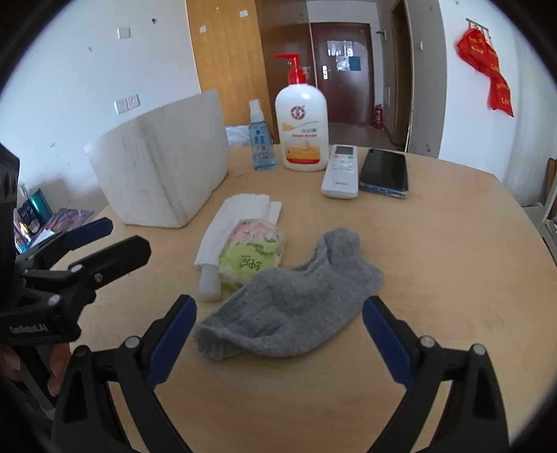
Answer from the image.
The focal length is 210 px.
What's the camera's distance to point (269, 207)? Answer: 261 millimeters
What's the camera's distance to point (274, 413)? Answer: 106 millimeters
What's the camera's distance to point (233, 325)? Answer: 149 millimeters
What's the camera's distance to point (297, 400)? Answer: 112 millimeters
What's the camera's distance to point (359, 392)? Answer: 109 millimeters
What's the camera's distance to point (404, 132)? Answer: 2189 millimeters
